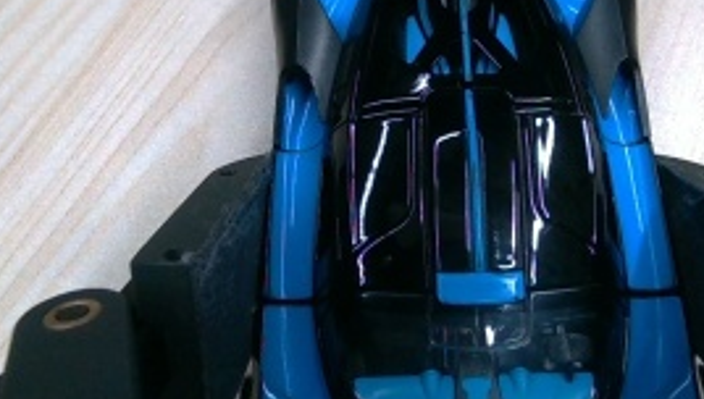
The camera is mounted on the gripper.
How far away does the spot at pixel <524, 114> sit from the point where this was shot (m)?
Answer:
0.077
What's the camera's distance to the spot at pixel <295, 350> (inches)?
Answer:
3.0
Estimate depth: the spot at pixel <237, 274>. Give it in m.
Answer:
0.076
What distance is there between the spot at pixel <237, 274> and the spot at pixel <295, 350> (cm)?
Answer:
1.2
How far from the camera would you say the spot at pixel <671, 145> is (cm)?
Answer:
11.2
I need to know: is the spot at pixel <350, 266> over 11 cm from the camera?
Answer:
no
